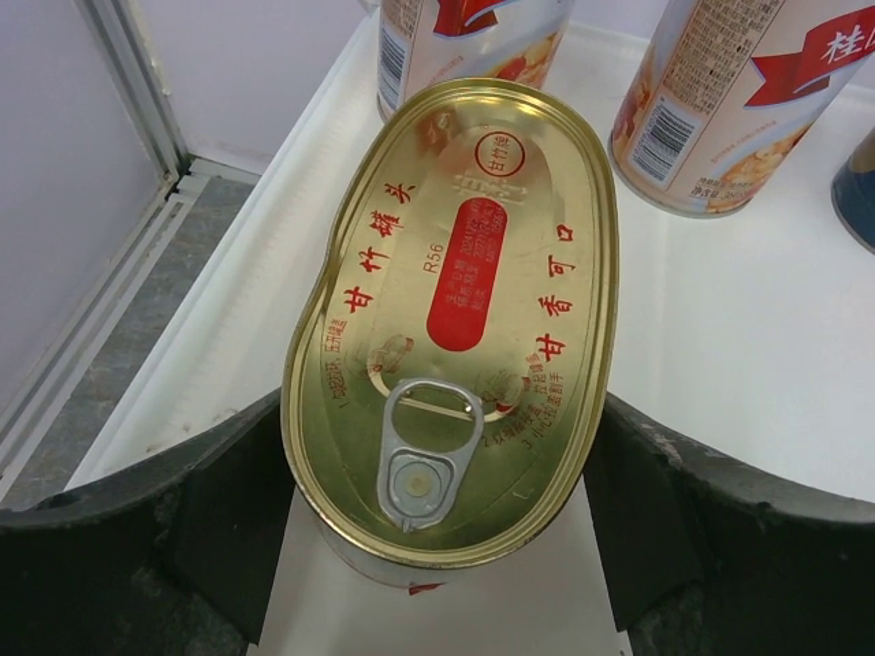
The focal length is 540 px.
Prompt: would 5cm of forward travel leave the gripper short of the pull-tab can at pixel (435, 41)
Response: Yes.

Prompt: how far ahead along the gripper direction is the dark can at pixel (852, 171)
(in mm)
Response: 99mm.

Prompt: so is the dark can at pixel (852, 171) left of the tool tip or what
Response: No.

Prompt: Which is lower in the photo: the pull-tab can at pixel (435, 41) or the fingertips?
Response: The fingertips.

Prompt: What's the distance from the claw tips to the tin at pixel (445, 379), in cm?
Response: 3.3cm.

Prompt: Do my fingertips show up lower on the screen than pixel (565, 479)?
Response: No.

